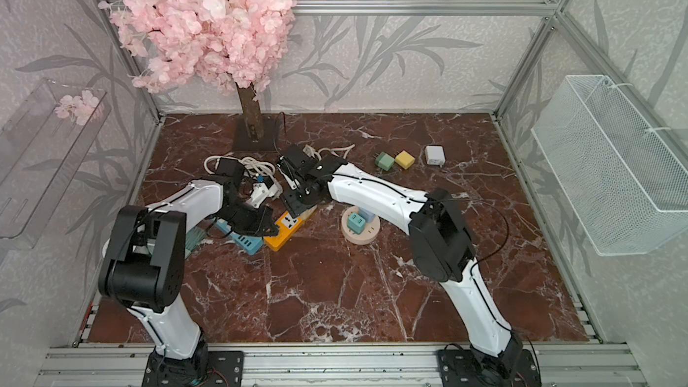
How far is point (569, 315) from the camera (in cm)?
82.5
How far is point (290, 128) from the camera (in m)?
1.190
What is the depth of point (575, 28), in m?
0.910
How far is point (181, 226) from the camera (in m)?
0.502
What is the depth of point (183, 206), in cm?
56.2
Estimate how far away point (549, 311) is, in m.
0.831
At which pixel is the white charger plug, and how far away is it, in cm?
(434, 156), 109.3 cm
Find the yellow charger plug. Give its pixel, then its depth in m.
(403, 158), 1.093 m
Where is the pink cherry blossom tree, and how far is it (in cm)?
(213, 4), 59.6 cm
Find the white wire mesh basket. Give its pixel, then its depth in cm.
(629, 200), 62.9 cm
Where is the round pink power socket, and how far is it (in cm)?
(357, 230), 90.6 cm
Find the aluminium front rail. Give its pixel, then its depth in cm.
(565, 368), 76.5 cm
